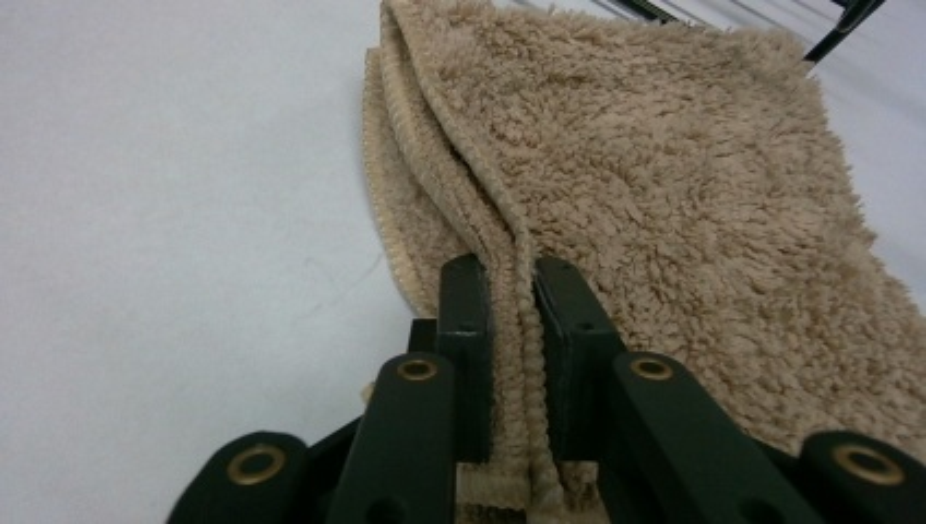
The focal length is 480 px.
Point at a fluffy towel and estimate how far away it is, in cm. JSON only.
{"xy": [619, 147], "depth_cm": 11.5}
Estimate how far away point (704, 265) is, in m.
0.099
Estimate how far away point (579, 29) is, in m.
0.130
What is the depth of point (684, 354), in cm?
9.3
